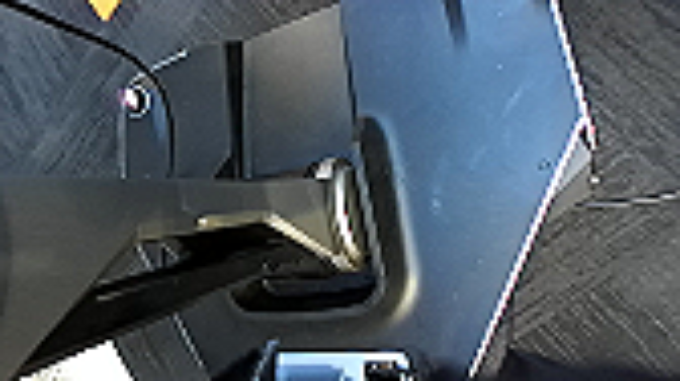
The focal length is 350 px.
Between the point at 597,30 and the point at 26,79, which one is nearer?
the point at 597,30

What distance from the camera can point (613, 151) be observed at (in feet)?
1.973

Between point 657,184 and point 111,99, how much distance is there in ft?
4.131

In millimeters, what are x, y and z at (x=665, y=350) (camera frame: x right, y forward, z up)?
(547, 571, -256)

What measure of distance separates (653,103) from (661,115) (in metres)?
0.024

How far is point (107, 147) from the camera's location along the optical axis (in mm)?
1019

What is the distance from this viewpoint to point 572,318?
60.6 cm

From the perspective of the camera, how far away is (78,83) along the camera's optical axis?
1.023 metres

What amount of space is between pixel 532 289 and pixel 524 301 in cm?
2.6

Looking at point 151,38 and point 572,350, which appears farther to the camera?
point 151,38

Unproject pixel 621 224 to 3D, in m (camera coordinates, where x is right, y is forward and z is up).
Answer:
(0.482, 0.581, -0.052)

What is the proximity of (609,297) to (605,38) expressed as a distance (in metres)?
0.438

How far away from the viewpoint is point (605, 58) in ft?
1.958

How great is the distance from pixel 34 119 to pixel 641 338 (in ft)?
5.226

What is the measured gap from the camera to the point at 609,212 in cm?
58.5

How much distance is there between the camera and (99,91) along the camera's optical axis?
1005 millimetres

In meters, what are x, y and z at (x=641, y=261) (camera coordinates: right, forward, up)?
(0.509, 0.573, -0.111)

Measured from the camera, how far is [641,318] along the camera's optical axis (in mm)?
576

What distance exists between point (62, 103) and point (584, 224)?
1.353m

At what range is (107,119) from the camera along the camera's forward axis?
3.308ft
